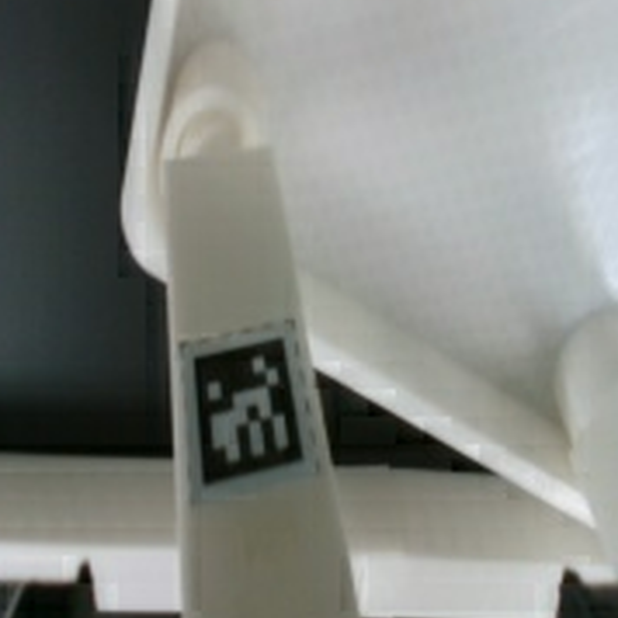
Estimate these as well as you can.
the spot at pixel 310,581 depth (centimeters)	9.8
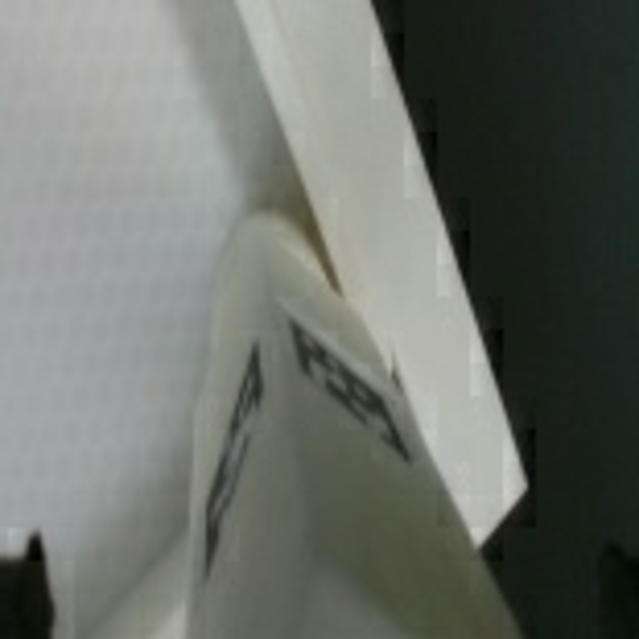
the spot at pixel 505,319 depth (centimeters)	20.4
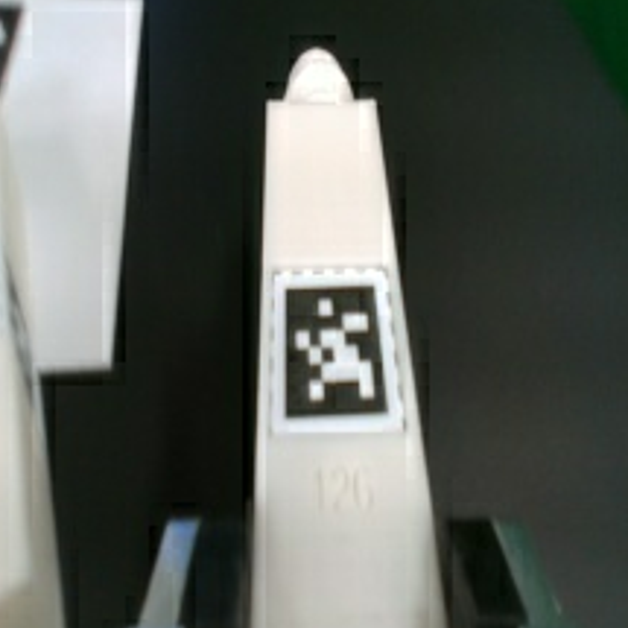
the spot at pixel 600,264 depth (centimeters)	19.0
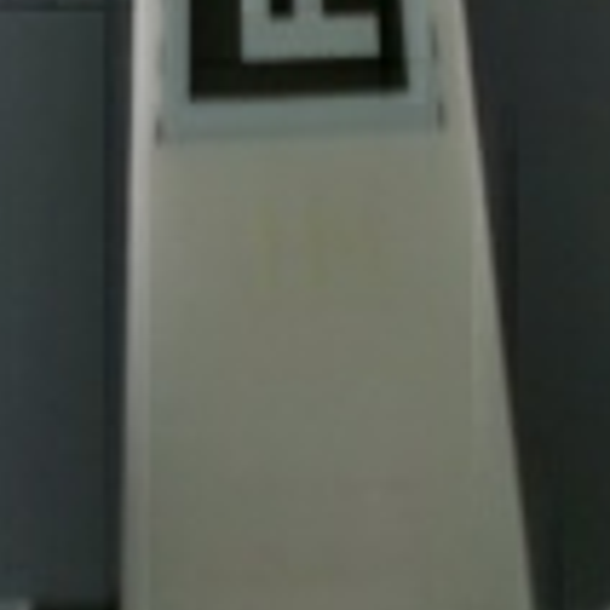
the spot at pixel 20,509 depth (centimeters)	32.1
